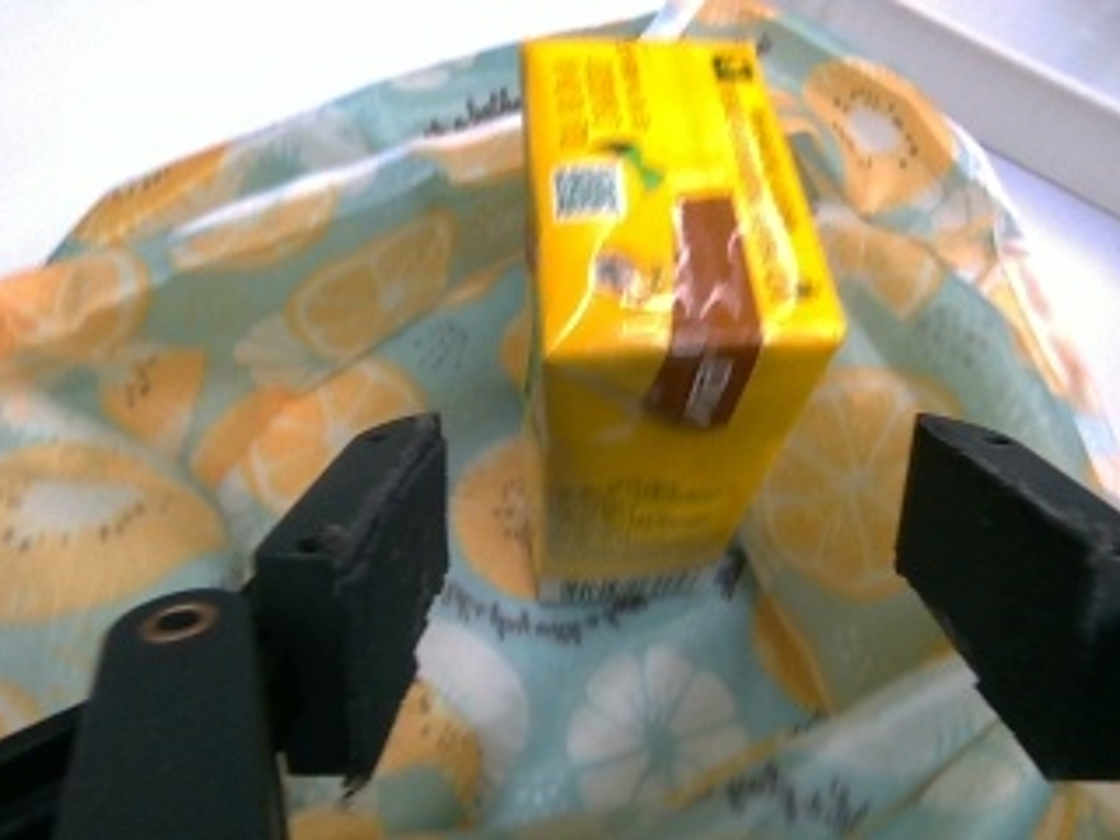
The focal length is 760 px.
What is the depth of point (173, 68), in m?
0.264
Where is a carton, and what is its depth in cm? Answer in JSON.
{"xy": [673, 285], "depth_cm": 9.9}
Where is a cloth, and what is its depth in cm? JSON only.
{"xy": [131, 435], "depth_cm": 16.7}
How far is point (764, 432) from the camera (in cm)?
11.7
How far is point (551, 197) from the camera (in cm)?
10.4
